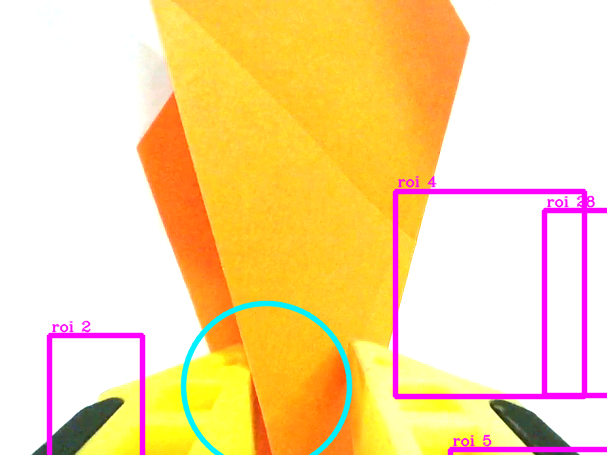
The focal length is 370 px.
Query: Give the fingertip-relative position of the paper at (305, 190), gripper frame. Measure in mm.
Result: The fingertips need to go 1 millimetre to the left, 38 millimetres up and 21 millimetres forward.
